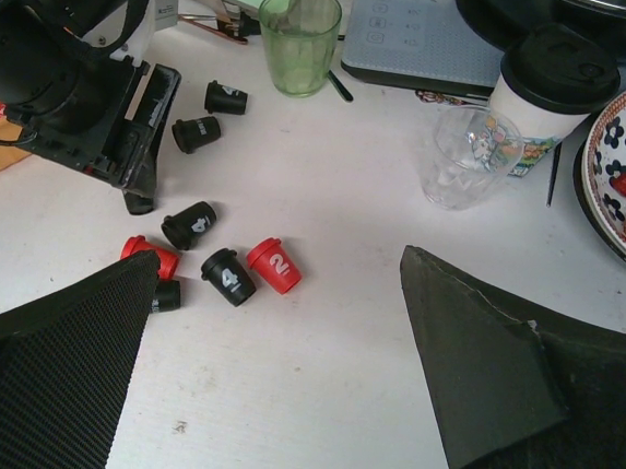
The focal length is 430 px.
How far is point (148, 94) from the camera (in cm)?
32.9
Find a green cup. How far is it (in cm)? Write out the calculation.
Pixel: (299, 18)
Endpoints: (263, 42), (335, 42)
Span in pixels = 335 − 263 = 72 px
Physical span ≈ 7.1 cm
Depth = focal length × physical span / span in pixels = 430 × 7.1 / 72 = 42.4 cm
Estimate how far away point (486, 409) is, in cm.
8.8
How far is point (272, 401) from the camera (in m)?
0.328
